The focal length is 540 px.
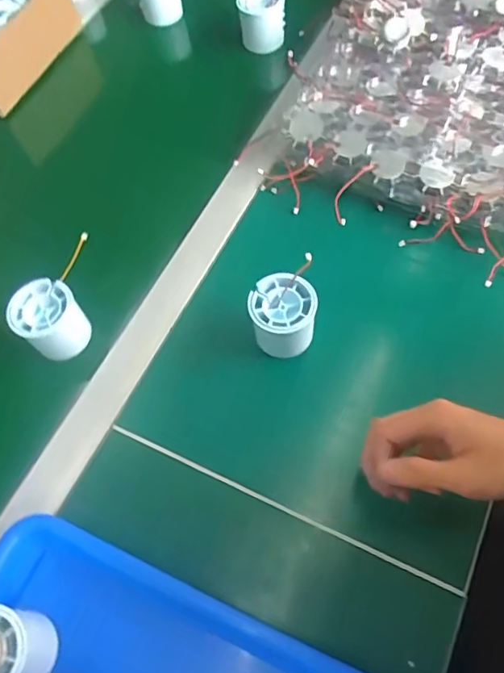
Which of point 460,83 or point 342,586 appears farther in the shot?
point 460,83

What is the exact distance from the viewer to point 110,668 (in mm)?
376

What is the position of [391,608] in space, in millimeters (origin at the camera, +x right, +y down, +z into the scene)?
(99, 192, 375)

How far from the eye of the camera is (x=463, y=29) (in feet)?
1.796

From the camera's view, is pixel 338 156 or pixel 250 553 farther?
pixel 338 156

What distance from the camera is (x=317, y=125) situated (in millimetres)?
528

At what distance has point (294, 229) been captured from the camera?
1.768 ft

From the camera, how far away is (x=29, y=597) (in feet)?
1.267

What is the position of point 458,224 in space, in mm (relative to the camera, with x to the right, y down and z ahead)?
(188, -102, 484)

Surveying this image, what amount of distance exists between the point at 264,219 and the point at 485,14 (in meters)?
0.323

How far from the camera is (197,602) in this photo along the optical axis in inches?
14.37

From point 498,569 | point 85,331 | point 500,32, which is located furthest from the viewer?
point 500,32

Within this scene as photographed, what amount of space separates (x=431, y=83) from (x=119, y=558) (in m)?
0.507

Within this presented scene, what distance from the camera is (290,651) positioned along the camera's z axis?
0.348 metres

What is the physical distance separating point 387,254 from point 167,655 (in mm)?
381

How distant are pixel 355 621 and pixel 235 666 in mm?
88

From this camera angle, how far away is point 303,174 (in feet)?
1.759

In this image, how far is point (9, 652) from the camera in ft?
1.090

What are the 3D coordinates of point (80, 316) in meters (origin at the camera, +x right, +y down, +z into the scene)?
(-0.150, -0.017, 0.476)

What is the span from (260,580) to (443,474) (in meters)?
0.159

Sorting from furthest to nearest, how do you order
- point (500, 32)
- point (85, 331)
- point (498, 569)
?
point (500, 32) > point (85, 331) > point (498, 569)

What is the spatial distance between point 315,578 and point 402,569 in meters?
0.063

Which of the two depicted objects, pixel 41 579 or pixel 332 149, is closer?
pixel 41 579
